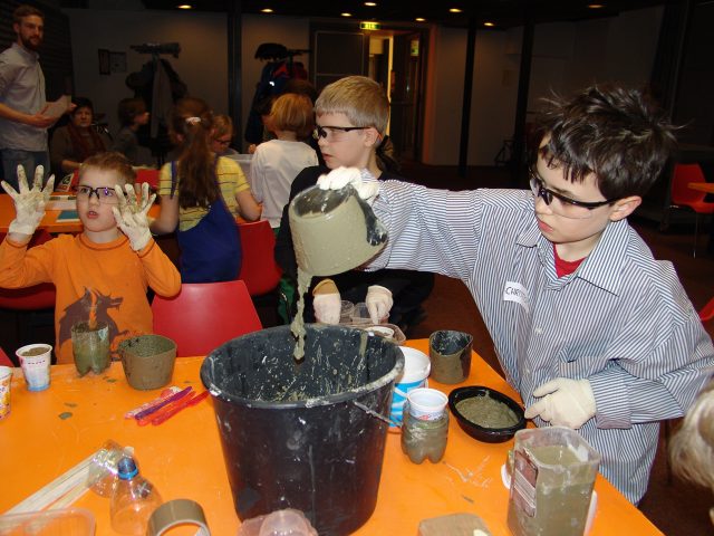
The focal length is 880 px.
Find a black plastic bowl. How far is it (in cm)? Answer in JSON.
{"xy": [476, 428], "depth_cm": 147.2}
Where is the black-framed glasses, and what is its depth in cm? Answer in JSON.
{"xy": [563, 200], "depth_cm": 143.2}
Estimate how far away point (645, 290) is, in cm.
144.8
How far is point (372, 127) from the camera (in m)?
2.077
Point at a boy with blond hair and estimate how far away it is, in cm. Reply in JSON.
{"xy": [360, 150], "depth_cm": 207.5}
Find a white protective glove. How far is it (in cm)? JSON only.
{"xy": [563, 402], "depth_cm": 142.3}
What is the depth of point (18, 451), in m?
1.430
